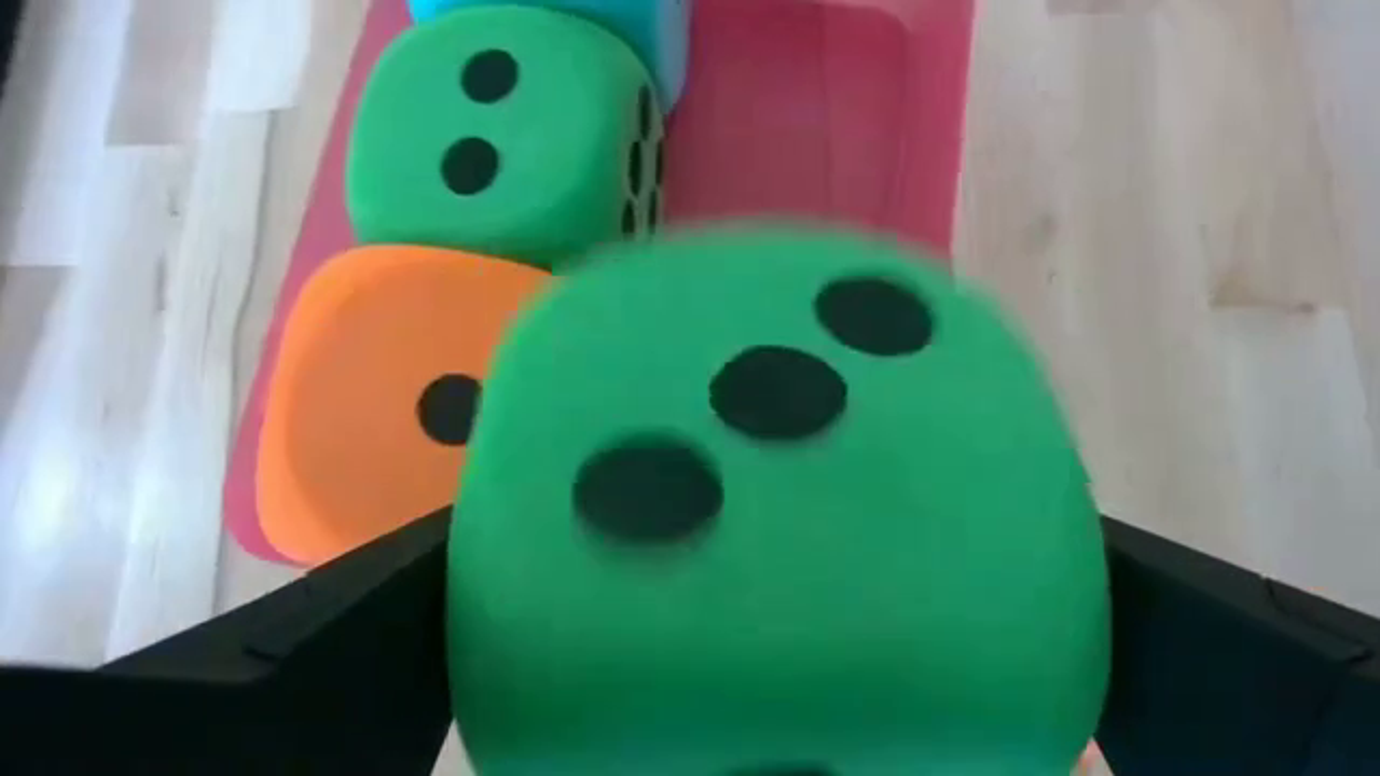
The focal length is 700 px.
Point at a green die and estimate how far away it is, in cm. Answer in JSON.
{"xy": [779, 570], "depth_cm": 7.2}
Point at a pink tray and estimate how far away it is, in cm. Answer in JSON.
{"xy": [816, 121], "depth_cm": 26.9}
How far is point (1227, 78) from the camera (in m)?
0.259
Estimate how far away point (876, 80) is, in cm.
27.1
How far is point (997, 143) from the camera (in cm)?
26.2
